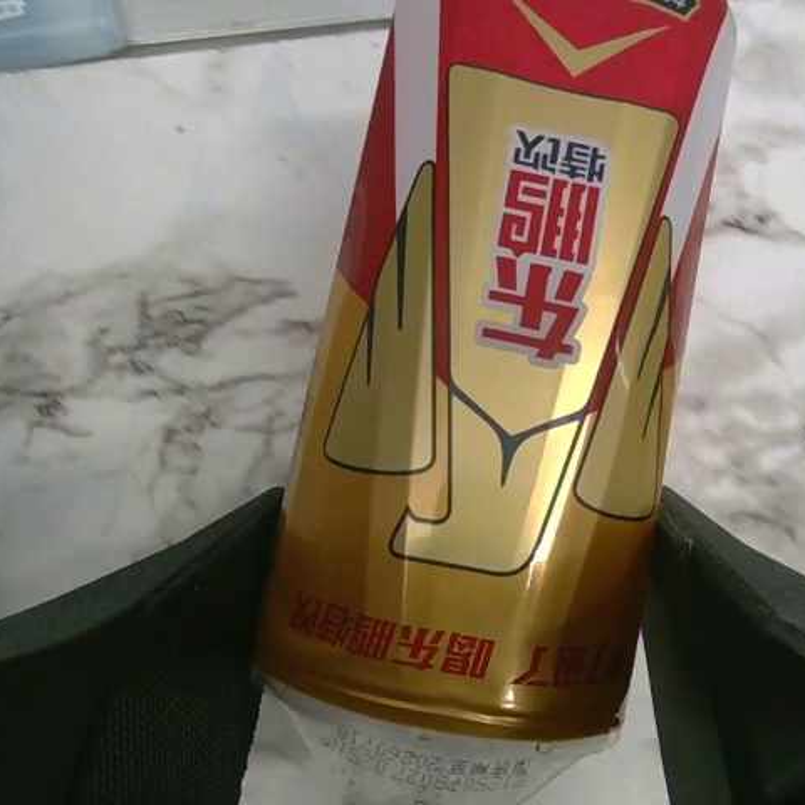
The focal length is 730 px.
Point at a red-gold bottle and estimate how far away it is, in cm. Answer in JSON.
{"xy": [446, 638], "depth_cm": 10.5}
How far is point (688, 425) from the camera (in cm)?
20.6
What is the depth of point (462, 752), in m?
0.11
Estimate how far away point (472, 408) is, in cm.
10.9
